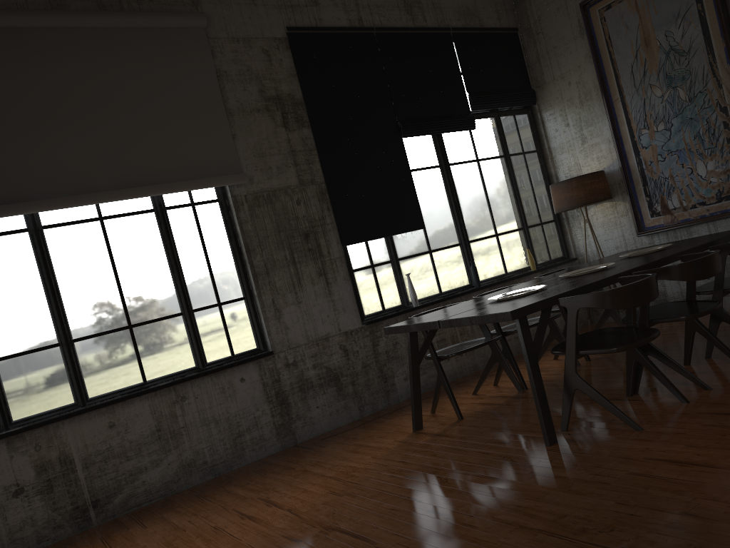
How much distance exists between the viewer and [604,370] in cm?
625

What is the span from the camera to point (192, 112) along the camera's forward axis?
6.30 metres

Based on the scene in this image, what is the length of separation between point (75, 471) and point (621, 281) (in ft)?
15.7

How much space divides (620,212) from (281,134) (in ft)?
15.3

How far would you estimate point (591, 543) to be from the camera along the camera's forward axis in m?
2.99

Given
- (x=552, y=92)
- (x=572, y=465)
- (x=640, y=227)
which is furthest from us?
(x=552, y=92)

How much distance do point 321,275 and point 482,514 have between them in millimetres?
3780

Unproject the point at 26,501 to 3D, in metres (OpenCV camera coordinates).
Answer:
(-2.78, 1.70, 5.19)

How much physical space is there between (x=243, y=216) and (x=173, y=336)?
1.41 metres

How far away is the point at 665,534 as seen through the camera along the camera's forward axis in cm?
289

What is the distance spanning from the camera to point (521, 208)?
28.8 feet

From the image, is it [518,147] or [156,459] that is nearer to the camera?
[156,459]

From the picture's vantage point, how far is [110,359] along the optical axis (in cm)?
576

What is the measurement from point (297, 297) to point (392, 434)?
1797 mm

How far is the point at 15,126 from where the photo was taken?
5.44m

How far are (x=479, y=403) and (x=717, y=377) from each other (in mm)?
2106

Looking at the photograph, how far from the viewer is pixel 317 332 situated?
22.3 ft

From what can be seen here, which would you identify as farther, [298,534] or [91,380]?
[91,380]

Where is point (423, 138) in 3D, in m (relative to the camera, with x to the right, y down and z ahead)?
(0.75, -1.99, 8.04)

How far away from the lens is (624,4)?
25.3 ft

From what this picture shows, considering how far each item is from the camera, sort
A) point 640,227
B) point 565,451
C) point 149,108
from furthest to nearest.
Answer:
point 640,227 → point 149,108 → point 565,451

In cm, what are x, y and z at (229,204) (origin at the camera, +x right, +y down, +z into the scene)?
(-139, -93, 652)
